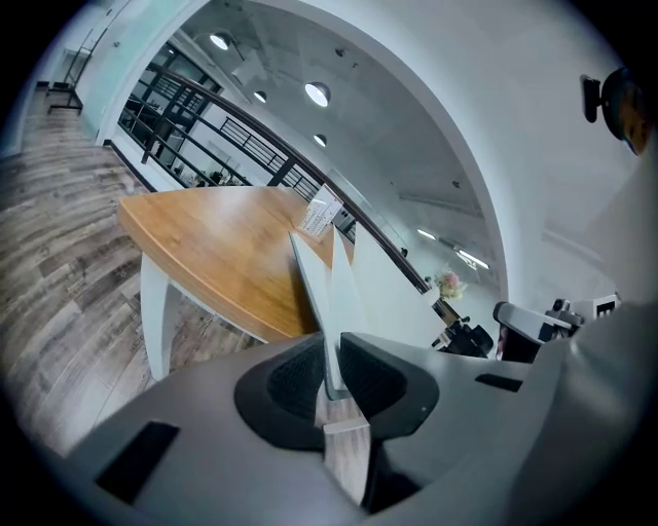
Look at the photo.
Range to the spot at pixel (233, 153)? roughly 14.8 feet
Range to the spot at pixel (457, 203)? roughly 11.6 feet
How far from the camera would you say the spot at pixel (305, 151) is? roughly 16.4 feet
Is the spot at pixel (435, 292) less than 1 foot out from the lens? no
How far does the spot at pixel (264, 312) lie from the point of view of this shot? roughly 0.4 feet
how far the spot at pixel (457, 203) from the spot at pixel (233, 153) roughly 24.8 feet
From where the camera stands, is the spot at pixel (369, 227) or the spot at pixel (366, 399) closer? the spot at pixel (366, 399)
